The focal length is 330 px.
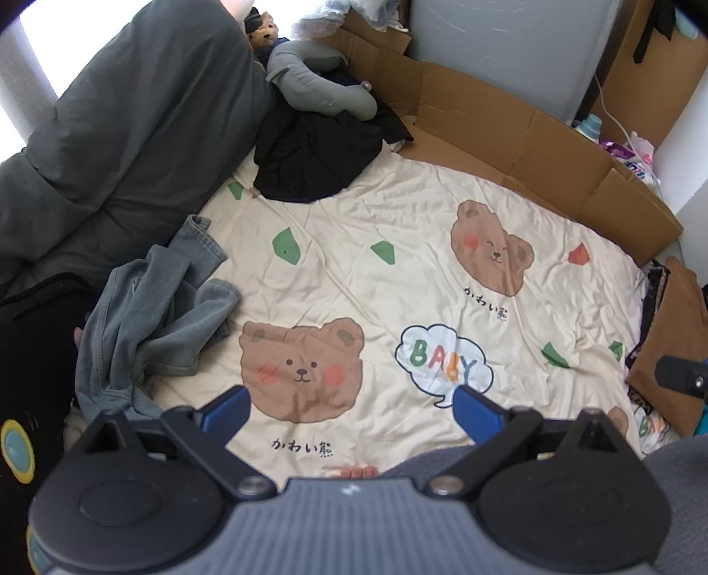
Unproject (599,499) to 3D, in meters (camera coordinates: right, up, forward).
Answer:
(0.050, -0.038, 0.044)

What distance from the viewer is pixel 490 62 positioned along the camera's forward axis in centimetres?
51.9

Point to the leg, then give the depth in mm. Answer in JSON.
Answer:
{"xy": [199, 229], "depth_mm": 591}

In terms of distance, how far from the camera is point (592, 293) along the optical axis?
21.16 inches

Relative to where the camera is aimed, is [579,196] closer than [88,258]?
No

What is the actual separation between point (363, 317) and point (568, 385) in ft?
1.25

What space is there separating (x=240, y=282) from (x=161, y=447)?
520 mm

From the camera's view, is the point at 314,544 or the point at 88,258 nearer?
the point at 314,544

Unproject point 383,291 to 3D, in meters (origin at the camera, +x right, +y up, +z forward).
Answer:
(0.059, 0.028, 0.558)

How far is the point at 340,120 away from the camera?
0.60 meters

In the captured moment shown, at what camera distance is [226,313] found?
1.700 ft

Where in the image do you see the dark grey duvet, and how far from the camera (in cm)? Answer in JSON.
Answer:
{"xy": [120, 145], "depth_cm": 41.3}

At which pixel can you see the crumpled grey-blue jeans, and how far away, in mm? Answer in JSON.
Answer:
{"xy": [151, 318], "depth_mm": 436}

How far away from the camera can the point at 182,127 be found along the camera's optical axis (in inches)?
19.20

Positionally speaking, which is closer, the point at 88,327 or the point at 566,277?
the point at 88,327

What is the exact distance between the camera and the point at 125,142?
416 mm

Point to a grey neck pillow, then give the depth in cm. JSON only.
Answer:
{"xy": [319, 88], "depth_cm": 55.4}

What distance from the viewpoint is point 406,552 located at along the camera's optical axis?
42 millimetres

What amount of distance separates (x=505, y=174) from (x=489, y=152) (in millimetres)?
66

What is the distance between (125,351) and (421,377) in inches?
17.71

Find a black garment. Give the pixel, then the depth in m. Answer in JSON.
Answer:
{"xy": [310, 159], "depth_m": 0.608}

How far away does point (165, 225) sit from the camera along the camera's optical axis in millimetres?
571
